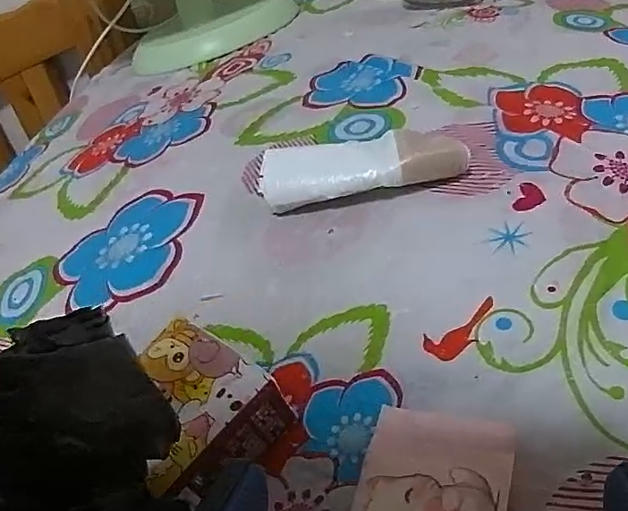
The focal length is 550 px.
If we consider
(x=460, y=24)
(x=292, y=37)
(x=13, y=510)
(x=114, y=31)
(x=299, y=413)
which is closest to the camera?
(x=13, y=510)

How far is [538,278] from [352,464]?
9.4 centimetres

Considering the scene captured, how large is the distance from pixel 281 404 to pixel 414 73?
0.835 ft

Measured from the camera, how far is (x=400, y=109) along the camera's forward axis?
0.304 meters

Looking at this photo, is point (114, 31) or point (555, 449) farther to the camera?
point (114, 31)

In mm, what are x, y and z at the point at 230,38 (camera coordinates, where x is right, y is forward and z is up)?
(-83, 472, 197)

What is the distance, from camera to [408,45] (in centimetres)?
38.2

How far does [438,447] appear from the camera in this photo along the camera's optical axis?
140 millimetres

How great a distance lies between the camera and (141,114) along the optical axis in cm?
41.4

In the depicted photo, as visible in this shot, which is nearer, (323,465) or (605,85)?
(323,465)

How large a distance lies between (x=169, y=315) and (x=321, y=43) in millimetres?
288

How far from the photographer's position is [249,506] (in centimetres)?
10.4

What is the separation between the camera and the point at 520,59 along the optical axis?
0.327 m

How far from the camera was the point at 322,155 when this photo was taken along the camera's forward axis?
0.241 meters

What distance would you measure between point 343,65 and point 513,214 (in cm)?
20.8

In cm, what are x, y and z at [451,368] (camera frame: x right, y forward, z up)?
(4.3, 16.6, -3.5)

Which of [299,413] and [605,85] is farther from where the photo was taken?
[605,85]

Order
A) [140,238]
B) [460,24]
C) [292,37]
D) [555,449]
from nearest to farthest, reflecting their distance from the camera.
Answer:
[555,449]
[140,238]
[460,24]
[292,37]

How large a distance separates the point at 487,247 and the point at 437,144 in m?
0.056

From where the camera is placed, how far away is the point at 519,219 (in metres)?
0.210

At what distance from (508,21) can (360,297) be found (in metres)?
0.302

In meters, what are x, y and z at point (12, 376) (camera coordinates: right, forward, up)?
(-0.061, 0.096, -0.021)

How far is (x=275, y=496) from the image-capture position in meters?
0.150
